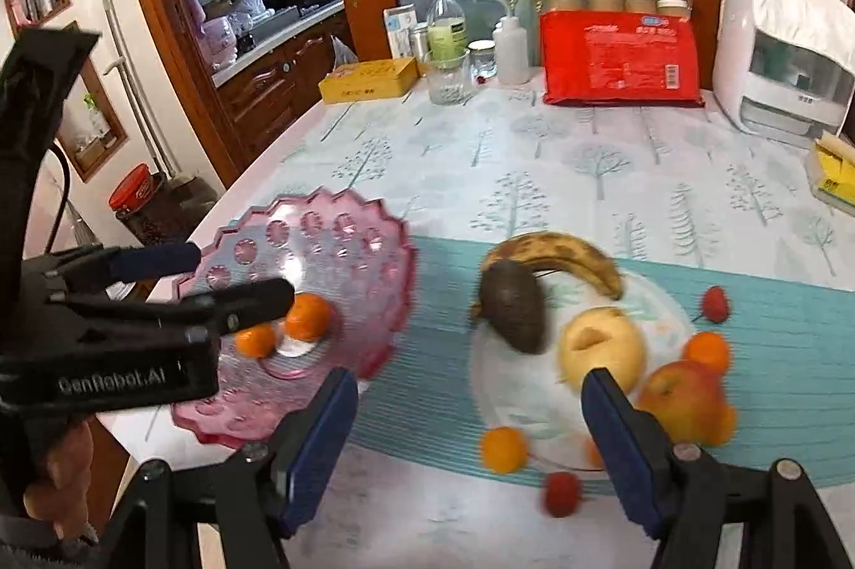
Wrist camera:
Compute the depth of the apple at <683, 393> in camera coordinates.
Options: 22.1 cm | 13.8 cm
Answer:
22.1 cm
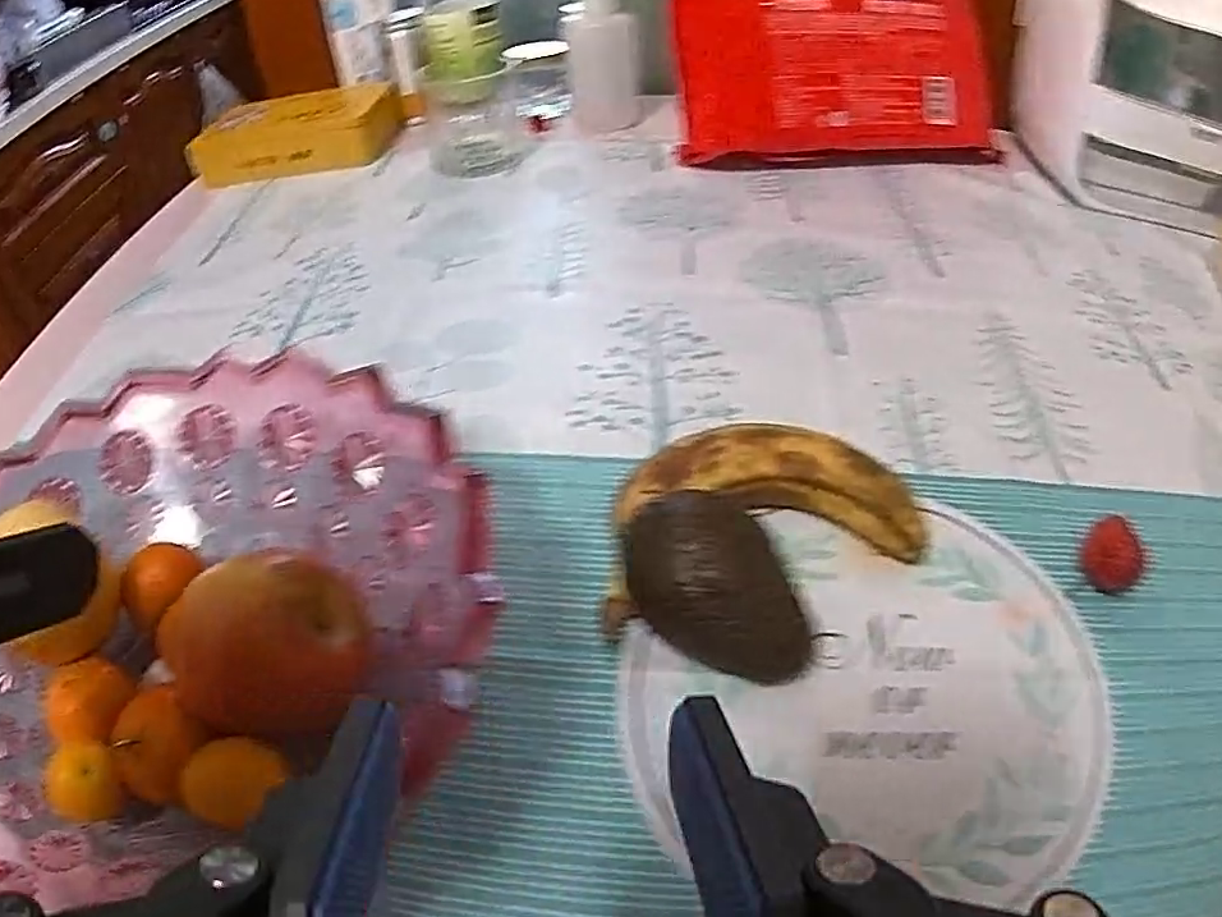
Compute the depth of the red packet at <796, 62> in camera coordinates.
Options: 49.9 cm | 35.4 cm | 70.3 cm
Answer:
49.9 cm
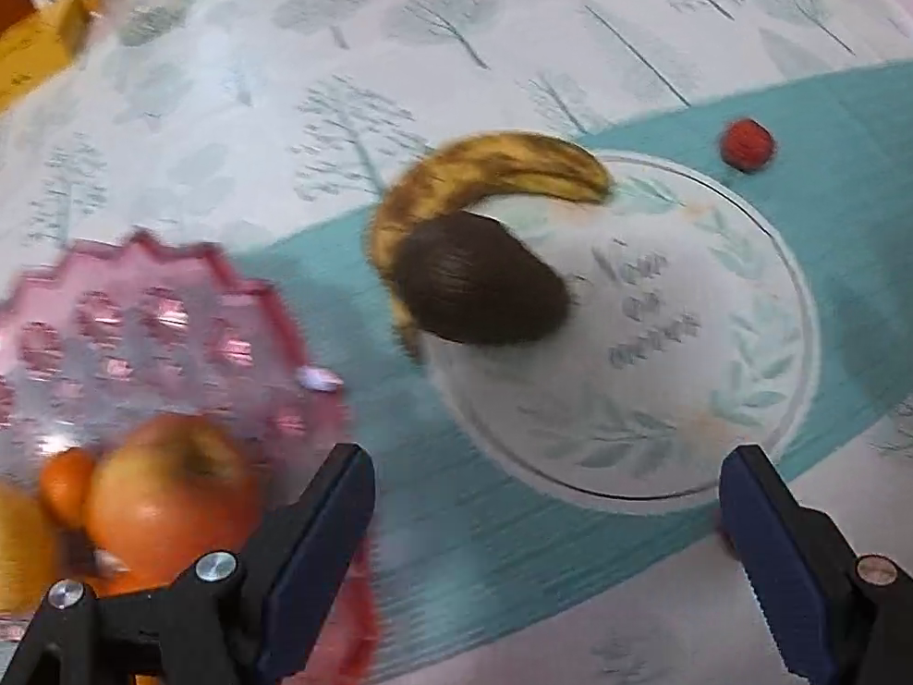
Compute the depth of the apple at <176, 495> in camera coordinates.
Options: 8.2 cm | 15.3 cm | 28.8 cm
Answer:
15.3 cm
